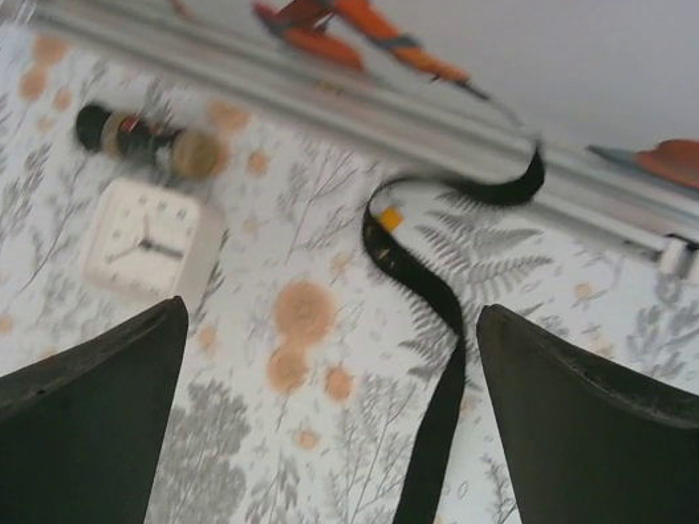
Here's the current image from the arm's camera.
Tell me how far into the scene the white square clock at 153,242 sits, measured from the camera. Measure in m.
0.378m

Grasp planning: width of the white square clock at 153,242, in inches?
3.7in

